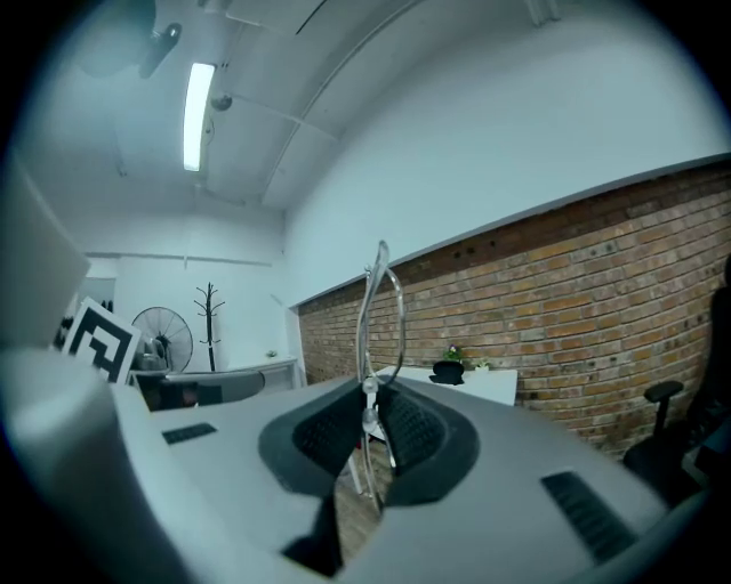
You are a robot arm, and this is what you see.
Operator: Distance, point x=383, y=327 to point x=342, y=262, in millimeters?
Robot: About 628 millimeters, straight-line.
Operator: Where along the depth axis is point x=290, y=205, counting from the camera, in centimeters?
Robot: Roughly 260.7 centimeters.
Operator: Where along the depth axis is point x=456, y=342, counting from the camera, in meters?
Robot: About 0.859 meters from the camera.
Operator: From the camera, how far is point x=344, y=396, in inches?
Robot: I'd estimate 3.3 inches.
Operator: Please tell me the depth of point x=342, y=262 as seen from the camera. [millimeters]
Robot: Estimated at 1415 millimeters.
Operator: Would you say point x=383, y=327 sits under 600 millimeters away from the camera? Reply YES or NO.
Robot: NO
